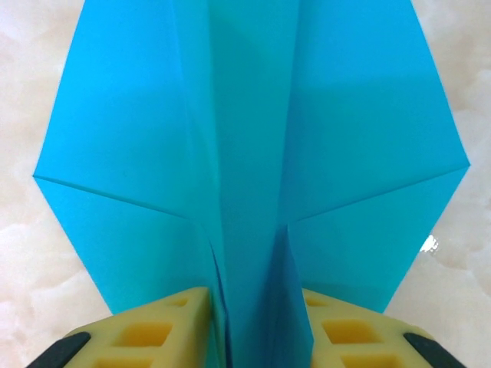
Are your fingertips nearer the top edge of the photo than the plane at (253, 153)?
no
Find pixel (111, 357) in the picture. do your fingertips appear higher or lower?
higher
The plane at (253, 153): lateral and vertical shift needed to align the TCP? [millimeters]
right by 2; up by 43
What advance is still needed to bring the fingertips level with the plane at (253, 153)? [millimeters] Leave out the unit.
14
